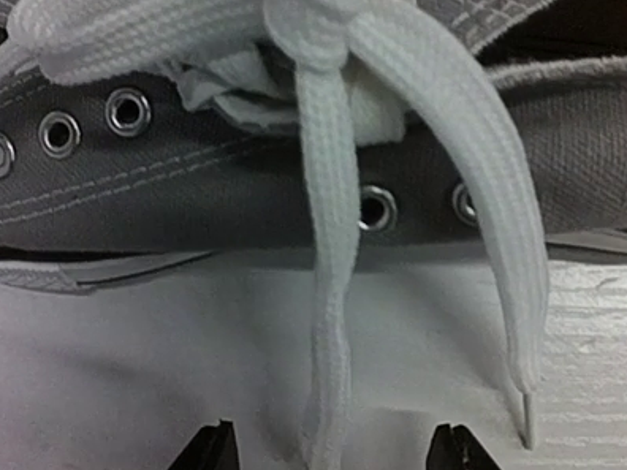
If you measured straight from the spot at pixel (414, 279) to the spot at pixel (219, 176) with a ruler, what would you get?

52 millimetres

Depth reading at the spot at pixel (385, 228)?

86 millimetres

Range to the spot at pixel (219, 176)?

92 millimetres

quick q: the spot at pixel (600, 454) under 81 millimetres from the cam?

no

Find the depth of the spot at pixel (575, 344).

110 millimetres

